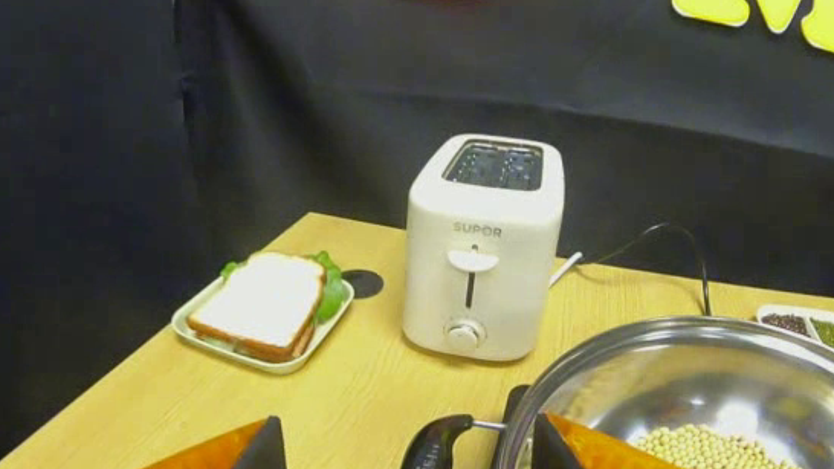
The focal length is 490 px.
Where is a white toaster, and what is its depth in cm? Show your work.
Pixel: (483, 203)
Edge pixels: (408, 237), (555, 256)
Size in pixels = sqrt((555 - 408)^2 + (256 - 237)^2) = 148 px
Physical size: about 11.0 cm
Depth = focal length * physical size / size in pixels = 490 * 11.0 / 148 = 36.4 cm
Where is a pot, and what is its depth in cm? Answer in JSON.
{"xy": [674, 371], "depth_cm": 29.8}
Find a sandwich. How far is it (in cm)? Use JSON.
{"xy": [274, 300], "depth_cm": 42.1}
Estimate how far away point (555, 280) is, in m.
0.520
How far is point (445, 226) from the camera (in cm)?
34.9
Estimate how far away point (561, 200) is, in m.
0.369
